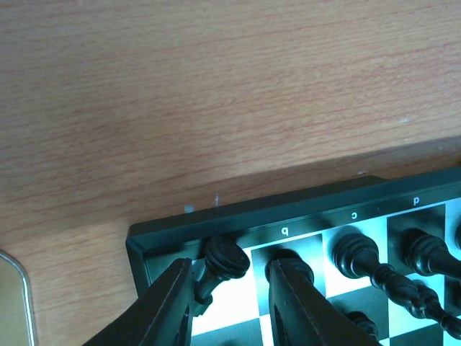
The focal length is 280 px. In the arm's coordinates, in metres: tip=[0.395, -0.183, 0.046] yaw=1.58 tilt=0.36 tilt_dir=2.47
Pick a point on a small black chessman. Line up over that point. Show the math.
Small black chessman: at (351, 262)
Going straight down, the gripper lands at: (231, 276)
Error right in the image ≈ 0.052 m
Error up in the image ≈ -0.004 m
Image right, in the arm's axes = (cos(yaw), sin(yaw)) = (cos(1.58), sin(1.58)) = (-0.009, 1.000)
Image up, in the arm's axes = (-sin(yaw), cos(yaw)) = (-1.000, -0.009)
Move = error right * image right + error up * image up = 0.052 * (-0.009, 1.000) + (-0.004) * (-1.000, -0.009) = (0.004, 0.052) m
Goal = tip + move = (0.395, -0.183) + (0.004, 0.052) = (0.399, -0.131) m
Length of the move = sqrt(0.004^2 + 0.052^2) = 0.052 m
Lined up before moving (within 0.02 m)? 0.052 >= 0.02, so no
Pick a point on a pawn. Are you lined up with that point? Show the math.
Pawn: at (449, 322)
Going straight down, the gripper lands at: (231, 276)
Error right in the image ≈ 0.094 m
Error up in the image ≈ -0.031 m
Image right, in the arm's axes = (cos(yaw), sin(yaw)) = (cos(1.58), sin(1.58)) = (-0.009, 1.000)
Image up, in the arm's axes = (-sin(yaw), cos(yaw)) = (-1.000, -0.009)
Move = error right * image right + error up * image up = 0.094 * (-0.009, 1.000) + (-0.031) * (-1.000, -0.009) = (0.030, 0.094) m
Goal = tip + move = (0.395, -0.183) + (0.030, 0.094) = (0.425, -0.089) m
Length of the move = sqrt(0.030^2 + 0.094^2) = 0.099 m
Lined up (within 0.02 m)? 0.099 >= 0.02, so no
